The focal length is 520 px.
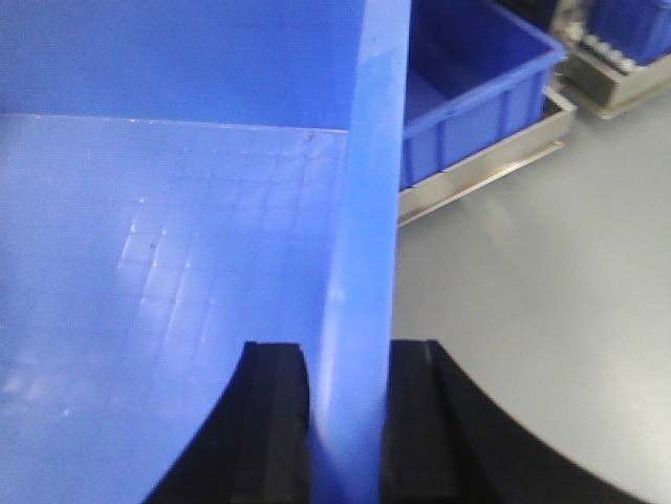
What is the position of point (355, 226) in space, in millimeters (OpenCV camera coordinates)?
(6, -2, 127)

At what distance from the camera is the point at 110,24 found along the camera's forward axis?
32.4cm

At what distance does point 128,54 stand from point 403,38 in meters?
0.210

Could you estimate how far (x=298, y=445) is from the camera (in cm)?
8.7

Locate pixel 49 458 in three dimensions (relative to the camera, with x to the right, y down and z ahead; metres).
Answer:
(-0.146, 0.116, 0.269)

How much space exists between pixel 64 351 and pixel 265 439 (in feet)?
0.840

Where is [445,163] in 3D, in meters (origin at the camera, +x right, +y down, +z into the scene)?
(0.203, -0.128, 0.945)

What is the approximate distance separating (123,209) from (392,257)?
26.1 cm

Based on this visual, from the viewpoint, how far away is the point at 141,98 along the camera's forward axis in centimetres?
34.3

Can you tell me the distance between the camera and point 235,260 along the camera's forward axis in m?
0.304

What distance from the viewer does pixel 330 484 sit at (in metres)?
0.106

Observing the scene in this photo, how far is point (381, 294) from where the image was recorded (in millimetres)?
113

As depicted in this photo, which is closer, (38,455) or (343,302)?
(343,302)

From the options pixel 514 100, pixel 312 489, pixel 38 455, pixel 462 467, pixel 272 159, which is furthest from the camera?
pixel 514 100

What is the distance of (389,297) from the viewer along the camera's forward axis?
0.378ft

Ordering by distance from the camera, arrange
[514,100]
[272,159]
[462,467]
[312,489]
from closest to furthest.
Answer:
[462,467]
[312,489]
[272,159]
[514,100]

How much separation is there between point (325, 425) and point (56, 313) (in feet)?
0.833

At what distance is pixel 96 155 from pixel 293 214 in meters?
0.151

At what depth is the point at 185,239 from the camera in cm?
31.6

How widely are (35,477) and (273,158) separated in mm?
224

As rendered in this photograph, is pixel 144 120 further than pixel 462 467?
Yes

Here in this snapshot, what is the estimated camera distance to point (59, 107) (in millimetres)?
366

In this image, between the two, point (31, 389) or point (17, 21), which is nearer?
point (31, 389)
